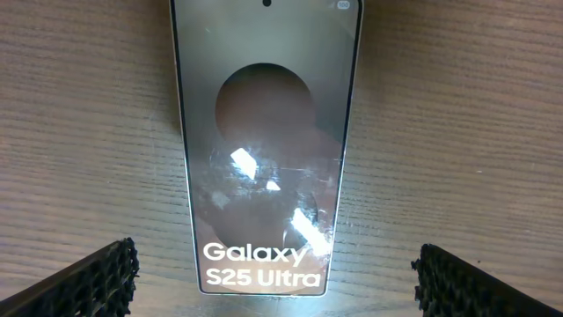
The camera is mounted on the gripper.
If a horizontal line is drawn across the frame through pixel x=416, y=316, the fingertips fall above it.
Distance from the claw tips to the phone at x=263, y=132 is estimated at 0.058 metres.
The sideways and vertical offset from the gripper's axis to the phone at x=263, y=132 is 0.008 metres to the left and 0.025 metres up.
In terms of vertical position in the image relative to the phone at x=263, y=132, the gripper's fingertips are further down.
